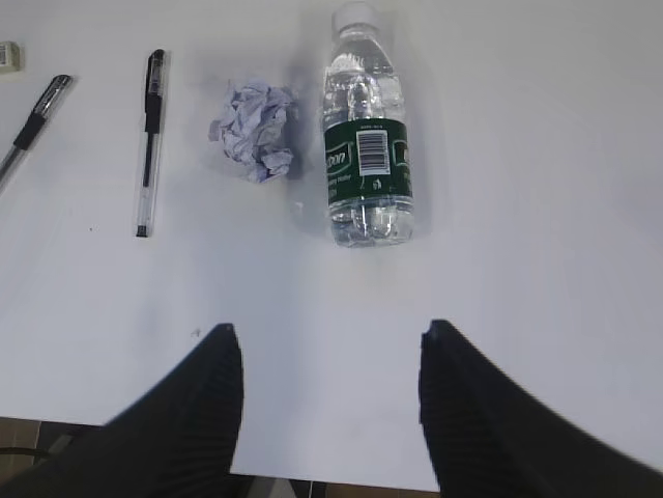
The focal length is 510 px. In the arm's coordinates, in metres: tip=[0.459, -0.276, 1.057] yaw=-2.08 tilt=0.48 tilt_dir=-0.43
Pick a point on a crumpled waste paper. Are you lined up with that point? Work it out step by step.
Crumpled waste paper: pixel (254, 131)
Spot straight below the gripper: (337, 279)
Offset right in the image ≈ -0.056 m
Offset up in the image ≈ 0.104 m
Image right, in the arm's axes = (cos(yaw), sin(yaw)) = (cos(-2.08), sin(-2.08)) = (-0.487, -0.873)
Image up, in the arm's axes = (-sin(yaw), cos(yaw)) = (0.873, -0.487)
Move = offset right × image right + offset up × image up = -0.056 × (-0.487, -0.873) + 0.104 × (0.873, -0.487) = (0.118, -0.002) m
Goal = tip + move = (0.459, -0.276) + (0.118, -0.002) = (0.577, -0.278) m
Distance to move = √(0.118² + (-0.002)²) = 0.118 m
Lined up (within 0.02 m)? 0.118 ≥ 0.02, so no
